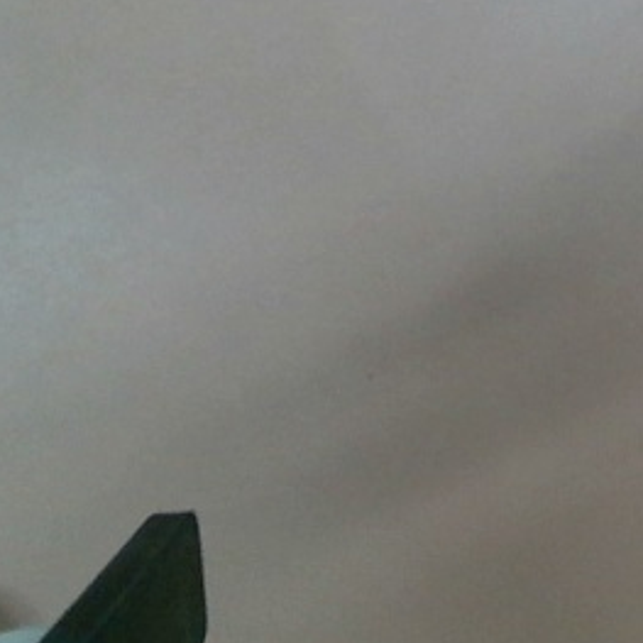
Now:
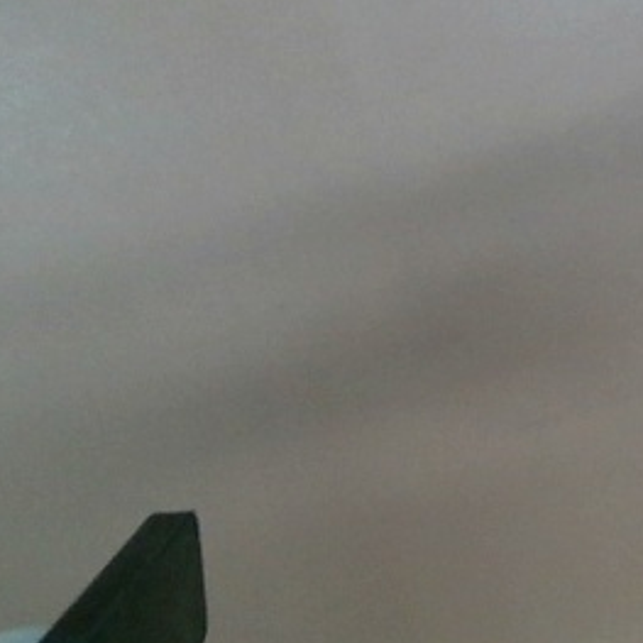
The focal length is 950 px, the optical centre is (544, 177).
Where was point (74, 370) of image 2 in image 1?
[180, 484]
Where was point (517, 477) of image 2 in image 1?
out of view
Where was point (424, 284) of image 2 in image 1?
[508, 324]
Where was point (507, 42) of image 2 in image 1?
[537, 58]
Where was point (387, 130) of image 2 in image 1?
[436, 176]
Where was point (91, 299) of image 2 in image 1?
[181, 410]
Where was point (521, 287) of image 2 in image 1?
[609, 305]
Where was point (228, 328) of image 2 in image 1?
[322, 411]
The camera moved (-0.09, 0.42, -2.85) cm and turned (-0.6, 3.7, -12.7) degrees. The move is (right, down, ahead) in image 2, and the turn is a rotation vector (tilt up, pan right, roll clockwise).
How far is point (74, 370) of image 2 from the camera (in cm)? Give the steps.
In image 1: (180, 484)
Lens distortion: small
Corrected for the turn = (180, 484) rotated by (0.6, -3.7, 12.7) degrees = (50, 385)
Disparity in x = 50 - 74 = -24 px
Pixels from centre = 50 - 544 = -494 px
Depth = (focal length * move right - pixels from centre * move ahead) / disparity = (950 * (-0.09) - (-494) * (-2.85)) / (-24) = (-85.5 - 1407.9) / (-24) = -1493.4 / (-24) = 62.2 cm
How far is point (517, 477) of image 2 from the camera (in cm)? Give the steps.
In image 1: out of view, so can't triangulate
Depth by eye ~ 63.2 cm
